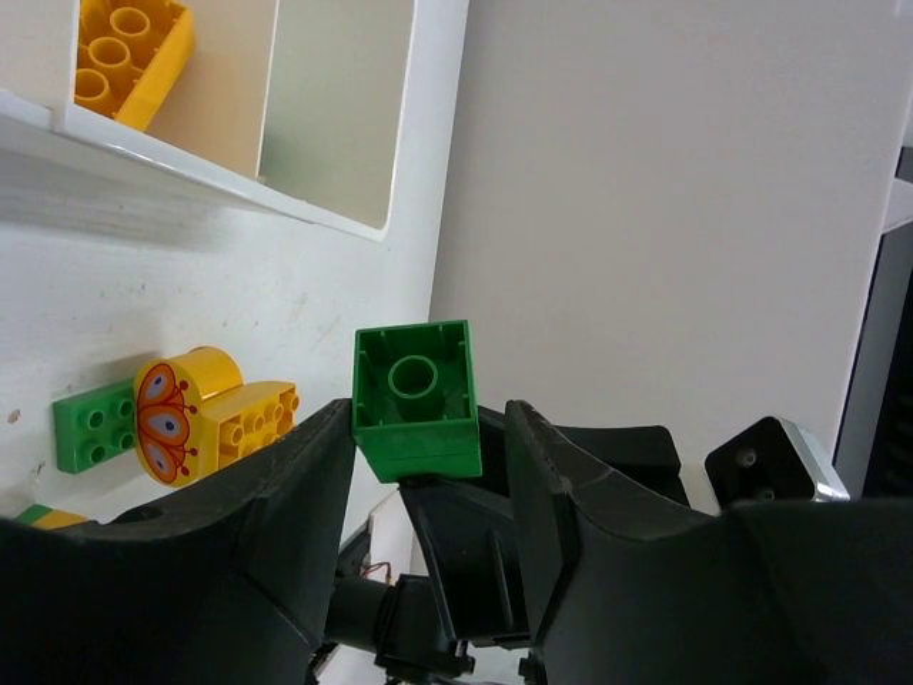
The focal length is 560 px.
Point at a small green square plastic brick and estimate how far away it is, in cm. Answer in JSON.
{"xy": [414, 393], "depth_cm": 15.7}
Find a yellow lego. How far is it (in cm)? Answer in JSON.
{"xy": [137, 43], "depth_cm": 20.8}
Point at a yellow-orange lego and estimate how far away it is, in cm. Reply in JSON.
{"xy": [201, 420], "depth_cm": 23.6}
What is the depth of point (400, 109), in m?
0.299
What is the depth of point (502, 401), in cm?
78.1
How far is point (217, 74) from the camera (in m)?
0.228
